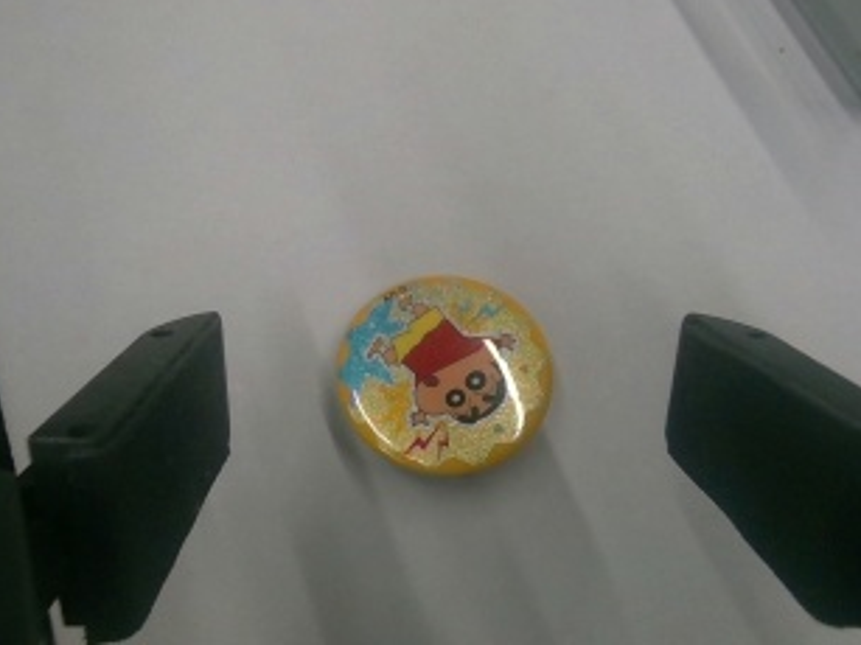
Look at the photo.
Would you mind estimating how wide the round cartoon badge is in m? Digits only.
0.042
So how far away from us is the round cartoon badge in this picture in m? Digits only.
0.123
